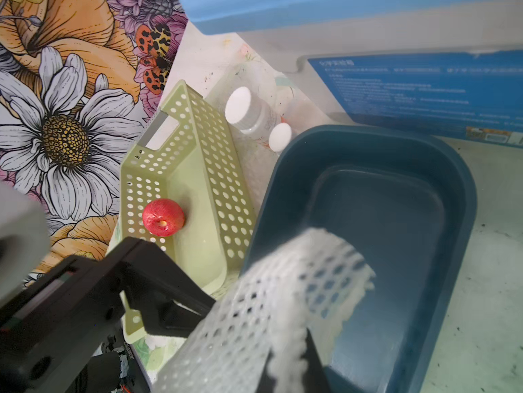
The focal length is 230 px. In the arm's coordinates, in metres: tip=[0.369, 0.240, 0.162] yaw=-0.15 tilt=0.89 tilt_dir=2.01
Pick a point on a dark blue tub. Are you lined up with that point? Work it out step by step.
Dark blue tub: at (378, 213)
Where the gripper would land if lowered straight down: (381, 299)
Error right in the image ~ 0.003 m
Error up in the image ~ 0.076 m
Image right, in the arm's axes = (cos(yaw), sin(yaw)) = (cos(-0.15), sin(-0.15)) = (0.989, -0.149)
Image up, in the arm's axes = (-sin(yaw), cos(yaw)) = (0.149, 0.989)
Move = error right * image right + error up * image up = 0.003 * (0.989, -0.149) + 0.076 * (0.149, 0.989) = (0.014, 0.075) m
New position = tip + move = (0.369, 0.240) + (0.014, 0.075) = (0.383, 0.315) m
Length of the move = sqrt(0.014**2 + 0.075**2) = 0.076 m
Lined up (within 0.02 m)? 0.076 >= 0.02, so no
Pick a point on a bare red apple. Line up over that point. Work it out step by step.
Bare red apple: at (162, 217)
Where the gripper would land if lowered straight down: (381, 299)
Error right in the image ~ -0.321 m
Error up in the image ~ 0.098 m
Image right, in the arm's axes = (cos(yaw), sin(yaw)) = (cos(-0.15), sin(-0.15)) = (0.989, -0.149)
Image up, in the arm's axes = (-sin(yaw), cos(yaw)) = (0.149, 0.989)
Move = error right * image right + error up * image up = -0.321 * (0.989, -0.149) + 0.098 * (0.149, 0.989) = (-0.303, 0.145) m
New position = tip + move = (0.369, 0.240) + (-0.303, 0.145) = (0.066, 0.385) m
Length of the move = sqrt((-0.303)**2 + 0.145**2) = 0.336 m
Already lined up (within 0.02 m)? 0.336 >= 0.02, so no
